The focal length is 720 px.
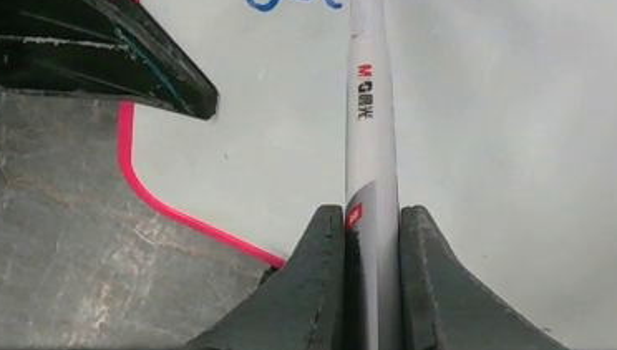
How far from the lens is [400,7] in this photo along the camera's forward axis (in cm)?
21.1

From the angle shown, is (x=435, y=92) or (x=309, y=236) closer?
(x=309, y=236)

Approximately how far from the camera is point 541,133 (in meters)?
0.218

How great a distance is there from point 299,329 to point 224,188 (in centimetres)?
21.2

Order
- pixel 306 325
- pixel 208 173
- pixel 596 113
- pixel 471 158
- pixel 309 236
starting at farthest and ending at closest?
pixel 208 173 → pixel 471 158 → pixel 596 113 → pixel 309 236 → pixel 306 325

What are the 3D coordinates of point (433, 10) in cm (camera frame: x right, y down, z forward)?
(3.7, -4.9, 20.7)

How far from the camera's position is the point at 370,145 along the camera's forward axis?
0.142 meters

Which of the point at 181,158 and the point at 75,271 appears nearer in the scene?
the point at 181,158

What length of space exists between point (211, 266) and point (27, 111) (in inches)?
4.46

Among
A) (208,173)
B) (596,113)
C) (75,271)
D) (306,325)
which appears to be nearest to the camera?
(306,325)

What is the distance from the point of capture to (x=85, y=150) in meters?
0.345

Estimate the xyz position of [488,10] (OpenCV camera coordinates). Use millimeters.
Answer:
(52, -47, 200)

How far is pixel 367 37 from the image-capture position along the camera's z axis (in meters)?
0.163

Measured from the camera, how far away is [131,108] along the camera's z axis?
0.937 feet

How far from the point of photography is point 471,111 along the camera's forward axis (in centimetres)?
22.4

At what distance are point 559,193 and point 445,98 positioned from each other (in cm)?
5.0

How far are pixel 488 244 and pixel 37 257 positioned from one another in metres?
0.207

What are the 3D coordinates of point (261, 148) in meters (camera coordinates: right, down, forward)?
(-0.017, -0.010, 0.272)

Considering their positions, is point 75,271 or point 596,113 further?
point 75,271

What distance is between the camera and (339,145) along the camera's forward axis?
0.840 feet

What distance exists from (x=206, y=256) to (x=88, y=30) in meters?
0.126

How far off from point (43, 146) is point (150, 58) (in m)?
0.120

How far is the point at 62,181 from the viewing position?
345mm
